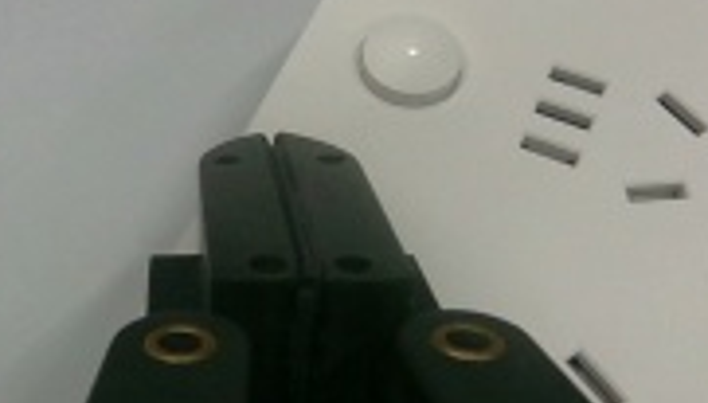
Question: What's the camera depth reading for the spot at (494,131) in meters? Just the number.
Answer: 0.125

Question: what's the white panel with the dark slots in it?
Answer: looks like a power strip or socket panel

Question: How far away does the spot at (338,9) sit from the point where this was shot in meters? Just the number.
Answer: 0.134

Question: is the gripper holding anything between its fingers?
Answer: no, nothing

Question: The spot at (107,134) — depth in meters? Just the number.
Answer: 0.155

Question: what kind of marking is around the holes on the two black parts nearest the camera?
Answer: brass-coloured rings

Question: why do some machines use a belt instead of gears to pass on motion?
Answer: belts run quietly, need no oil and can link shafts that are far apart.

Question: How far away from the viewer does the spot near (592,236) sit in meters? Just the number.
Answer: 0.117

